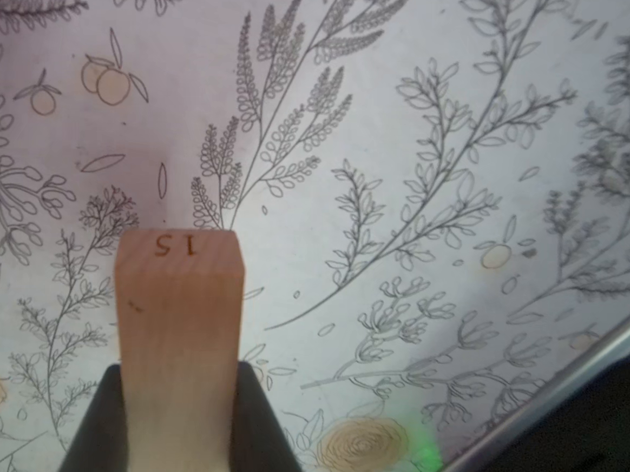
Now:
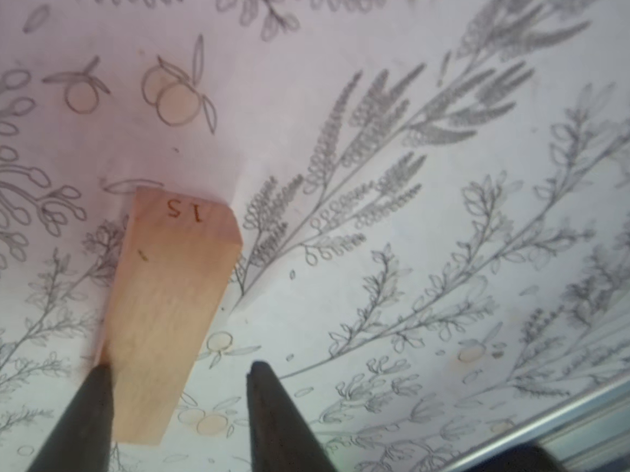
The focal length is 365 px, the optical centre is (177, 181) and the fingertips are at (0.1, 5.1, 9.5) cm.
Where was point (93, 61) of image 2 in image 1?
[43, 73]
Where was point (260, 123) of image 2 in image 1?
[182, 82]
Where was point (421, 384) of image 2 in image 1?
[453, 303]
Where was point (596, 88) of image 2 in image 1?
out of view
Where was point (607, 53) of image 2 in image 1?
out of view
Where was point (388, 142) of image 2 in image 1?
[301, 65]
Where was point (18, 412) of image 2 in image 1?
[76, 386]
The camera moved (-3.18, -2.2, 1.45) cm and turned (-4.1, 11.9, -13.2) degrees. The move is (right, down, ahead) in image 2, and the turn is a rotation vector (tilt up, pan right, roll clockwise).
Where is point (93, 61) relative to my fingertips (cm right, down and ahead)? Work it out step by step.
Match in image 1: (43, 73)
Lens distortion: small
Corrected for the turn = (43, 73) rotated by (4.1, -11.9, 13.2) degrees = (-20, -10)
Parallax in x = -20 − 93 = -113 px
Pixels from centre = -20 − 177 = -197 px
Depth = (focal length × move right − pixels from centre × move ahead) / parallax = (365 × (-3.18) − (-197) × 1.45) / (-113) = (-1160.7 − (-285.65)) / (-113) = -875.05 / (-113) = 7.7 cm
Right of the camera = (x − centre x) × depth / focal length = (93 − 177) × 7.7 / 365 = -1.8 cm
Down from the camera = (y − centre y) × depth / focal length = (61 − 181) × 7.7 / 365 = -2.5 cm
Offset = (right, down, depth) − fingertips = (-1.8, -2.5, 7.7) − (0.1, 5.1, 9.5) = (-1.9, -7.6, -1.8) cm
Between the fingers? no
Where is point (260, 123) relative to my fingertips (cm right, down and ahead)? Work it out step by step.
Match in image 1: (182, 82)
Lens distortion: small
Corrected for the turn = (182, 82) rotated by (4.1, -11.9, 13.2) degrees = (132, 47)
Parallax in x = 132 − 260 = -128 px
Pixels from centre = 132 − 177 = -45 px
Depth = (focal length × move right − pixels from centre × move ahead) / parallax = (365 × (-3.18) − (-45) × 1.45) / (-128) = (-1160.7 − (-65.25)) / (-128) = -1095.45 / (-128) = 8.6 cm
Right of the camera = (x − centre x) × depth / focal length = (260 − 177) × 8.6 / 365 = 2.0 cm
Down from the camera = (y − centre y) × depth / focal length = (123 − 181) × 8.6 / 365 = -1.4 cm
Offset = (right, down, depth) − fingertips = (2.0, -1.4, 8.6) − (0.1, 5.1, 9.5) = (1.9, -6.5, -0.9) cm
Between the fingers? no
